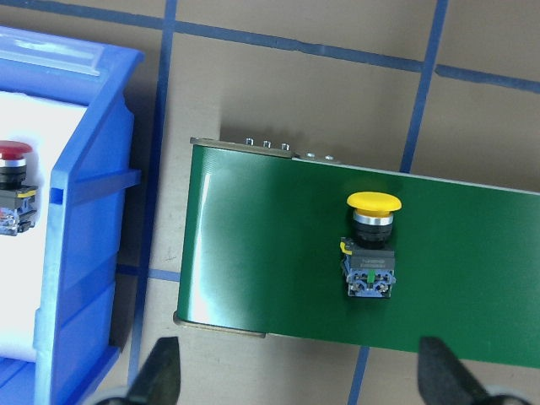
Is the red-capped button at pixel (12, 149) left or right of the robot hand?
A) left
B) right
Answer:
A) left
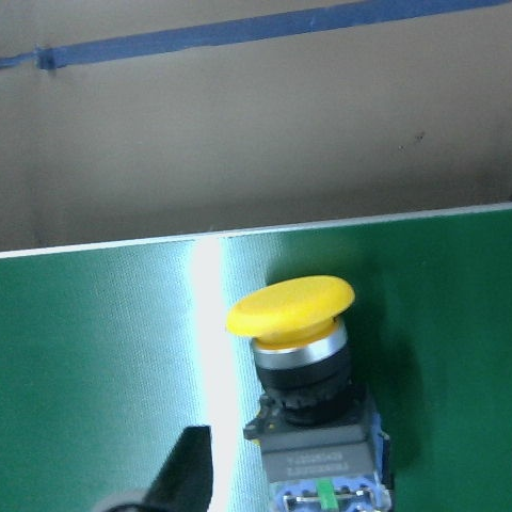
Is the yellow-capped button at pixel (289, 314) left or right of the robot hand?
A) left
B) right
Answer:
A) left
